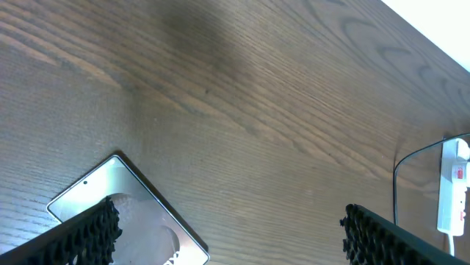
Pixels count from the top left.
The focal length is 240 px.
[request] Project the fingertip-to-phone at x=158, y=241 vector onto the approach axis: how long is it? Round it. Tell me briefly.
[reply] About 0.11 m along the axis.
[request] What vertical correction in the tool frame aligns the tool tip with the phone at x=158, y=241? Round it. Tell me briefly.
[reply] Jog 0.15 m down.
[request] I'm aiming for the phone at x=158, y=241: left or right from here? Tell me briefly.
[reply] Left for the phone at x=158, y=241.
